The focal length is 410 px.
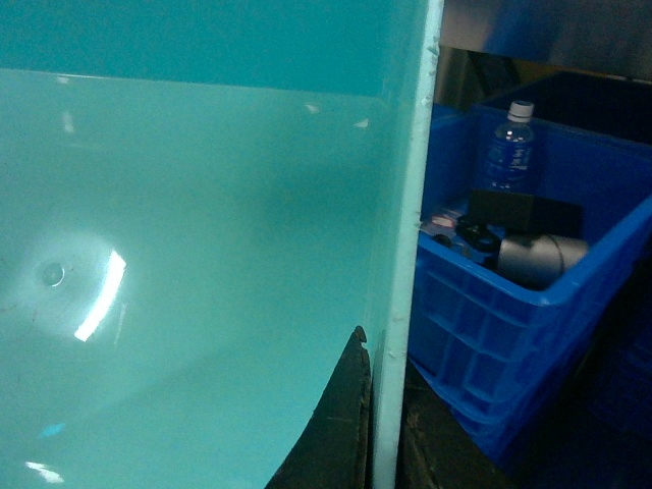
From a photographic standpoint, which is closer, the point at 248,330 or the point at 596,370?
the point at 248,330

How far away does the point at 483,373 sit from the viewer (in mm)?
386

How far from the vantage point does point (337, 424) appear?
0.069 m

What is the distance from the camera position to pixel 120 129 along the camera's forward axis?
0.653 feet

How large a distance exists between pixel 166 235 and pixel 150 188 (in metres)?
0.025

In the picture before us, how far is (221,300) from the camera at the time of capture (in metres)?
0.181

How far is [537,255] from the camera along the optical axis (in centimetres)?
53.9

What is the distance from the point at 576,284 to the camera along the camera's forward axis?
1.104ft

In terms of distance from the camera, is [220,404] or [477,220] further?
[477,220]

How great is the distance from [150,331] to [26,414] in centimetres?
6.1

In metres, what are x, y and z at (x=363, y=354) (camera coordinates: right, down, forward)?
(0.006, 0.021, 0.084)

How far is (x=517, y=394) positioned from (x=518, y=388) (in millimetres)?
11

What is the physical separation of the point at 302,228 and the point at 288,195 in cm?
1.7

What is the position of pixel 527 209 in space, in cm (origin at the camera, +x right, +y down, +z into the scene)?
(25.3, -5.7, 52.9)

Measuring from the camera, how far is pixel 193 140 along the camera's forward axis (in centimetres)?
19.6

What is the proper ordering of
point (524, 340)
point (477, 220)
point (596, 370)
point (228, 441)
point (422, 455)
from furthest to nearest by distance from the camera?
point (596, 370)
point (477, 220)
point (524, 340)
point (228, 441)
point (422, 455)

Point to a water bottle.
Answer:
(507,142)

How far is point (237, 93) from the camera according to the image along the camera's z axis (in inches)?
7.81
